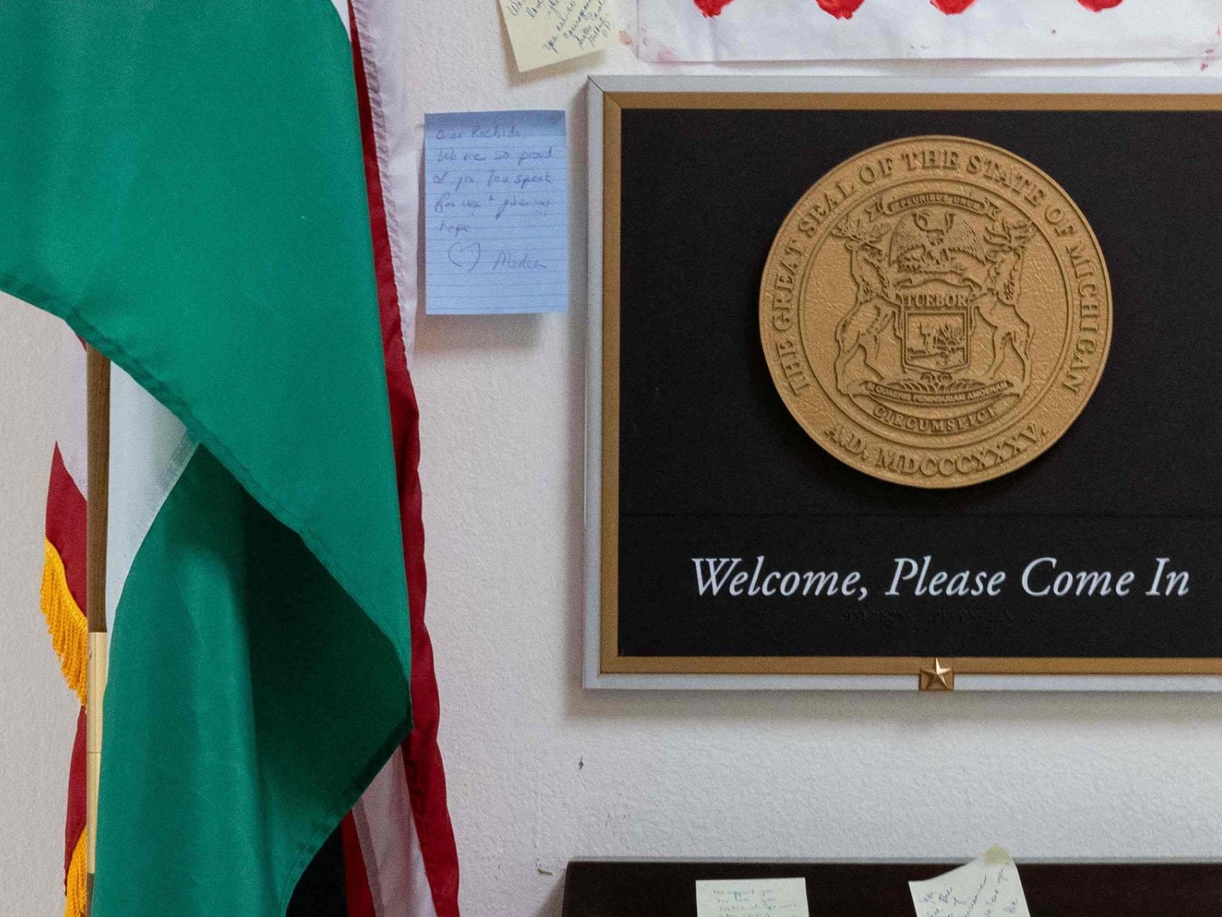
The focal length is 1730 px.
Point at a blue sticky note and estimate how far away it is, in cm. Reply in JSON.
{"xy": [498, 212], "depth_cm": 129.5}
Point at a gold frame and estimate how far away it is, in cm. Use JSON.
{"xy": [937, 104], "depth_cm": 128.1}
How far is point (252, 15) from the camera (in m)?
0.969
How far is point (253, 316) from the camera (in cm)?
94.1
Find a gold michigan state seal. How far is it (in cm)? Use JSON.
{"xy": [937, 311], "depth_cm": 127.9}
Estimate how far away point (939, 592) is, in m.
1.283
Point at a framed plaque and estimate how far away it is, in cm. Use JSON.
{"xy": [939, 384], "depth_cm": 127.8}
